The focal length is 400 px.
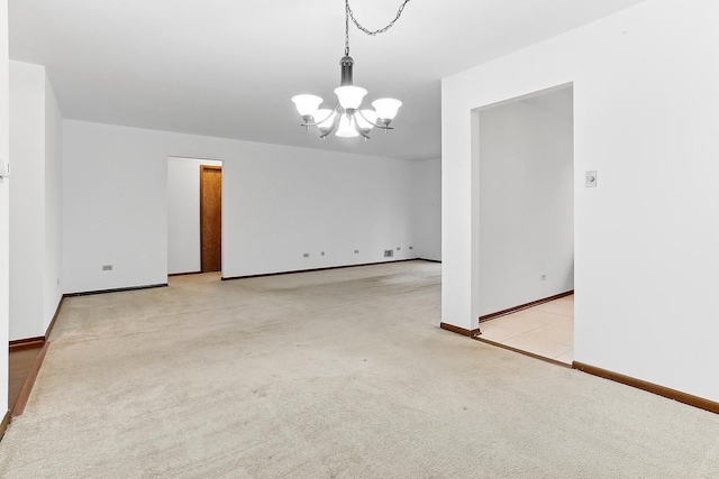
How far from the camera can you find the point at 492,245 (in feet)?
14.3

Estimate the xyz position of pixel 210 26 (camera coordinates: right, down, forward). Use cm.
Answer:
(-108, -155, 291)

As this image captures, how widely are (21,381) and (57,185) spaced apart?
3121mm

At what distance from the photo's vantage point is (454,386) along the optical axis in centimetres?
265

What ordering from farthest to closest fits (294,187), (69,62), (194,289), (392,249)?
(392,249)
(294,187)
(194,289)
(69,62)

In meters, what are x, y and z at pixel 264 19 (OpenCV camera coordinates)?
(-0.67, -1.55, 2.82)

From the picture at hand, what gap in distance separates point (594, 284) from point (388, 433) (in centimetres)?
185

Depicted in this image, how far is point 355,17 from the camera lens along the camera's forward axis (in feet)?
9.07

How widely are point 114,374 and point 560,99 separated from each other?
526 cm

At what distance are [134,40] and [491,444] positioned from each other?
12.2 ft

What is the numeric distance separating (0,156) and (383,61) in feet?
9.13

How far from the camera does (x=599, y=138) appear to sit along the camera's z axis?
2.82 meters

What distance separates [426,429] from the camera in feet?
6.96

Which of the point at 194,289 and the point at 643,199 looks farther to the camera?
the point at 194,289

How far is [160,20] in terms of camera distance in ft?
9.25

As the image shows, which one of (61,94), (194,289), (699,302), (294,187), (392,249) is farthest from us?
(392,249)

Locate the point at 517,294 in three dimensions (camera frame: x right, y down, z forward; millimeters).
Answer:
(1863, 650, 4742)

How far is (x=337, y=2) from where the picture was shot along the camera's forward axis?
2.59m

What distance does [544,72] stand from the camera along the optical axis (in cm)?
314

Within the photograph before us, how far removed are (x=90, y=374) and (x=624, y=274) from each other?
379cm

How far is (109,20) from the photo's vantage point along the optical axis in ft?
9.28

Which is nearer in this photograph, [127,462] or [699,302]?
[127,462]

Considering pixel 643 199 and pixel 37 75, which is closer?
pixel 643 199
